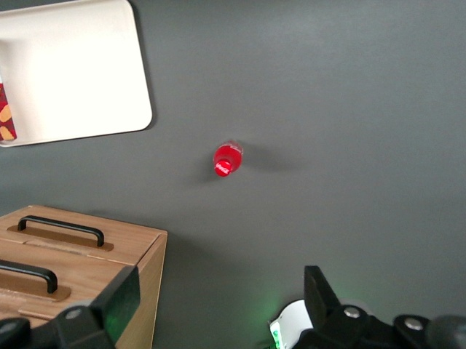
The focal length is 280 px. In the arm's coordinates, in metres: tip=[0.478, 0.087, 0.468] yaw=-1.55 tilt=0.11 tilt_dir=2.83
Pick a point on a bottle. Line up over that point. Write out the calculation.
Bottle: pixel (228, 154)
Going straight down, the gripper lands at: (238, 159)
Offset right in the picture ≈ -0.015 m
Offset up in the picture ≈ 0.012 m
Picture right, in the arm's axes = (cos(yaw), sin(yaw)) = (cos(-1.55), sin(-1.55)) = (0.021, -1.000)
Picture up, in the arm's axes = (-sin(yaw), cos(yaw)) = (1.000, 0.021)
Move = offset right × picture right + offset up × picture up = -0.015 × (0.021, -1.000) + 0.012 × (1.000, 0.021) = (0.012, 0.015) m
New position = tip + move = (0.478, 0.087) + (0.012, 0.015) = (0.490, 0.102) m
Distance to move = √(0.012² + 0.015²) = 0.019 m
Lined up to begin with (within 0.02 m)? 0.019 < 0.02, so yes
